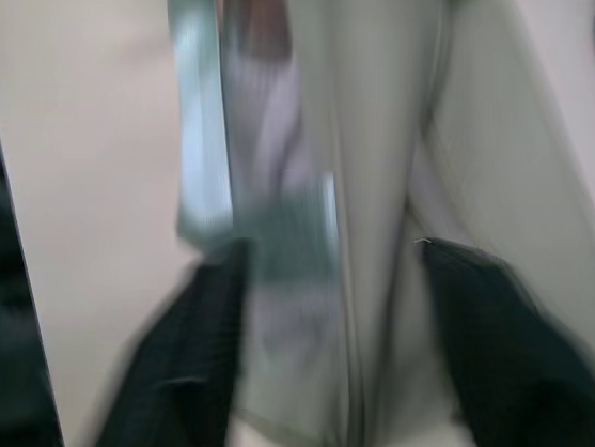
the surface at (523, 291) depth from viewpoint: 8 centimetres
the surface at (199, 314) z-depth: 7 centimetres
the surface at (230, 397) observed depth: 7 centimetres
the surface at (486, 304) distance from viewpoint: 7 centimetres
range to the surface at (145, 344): 7 centimetres
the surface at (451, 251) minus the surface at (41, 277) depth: -11 centimetres
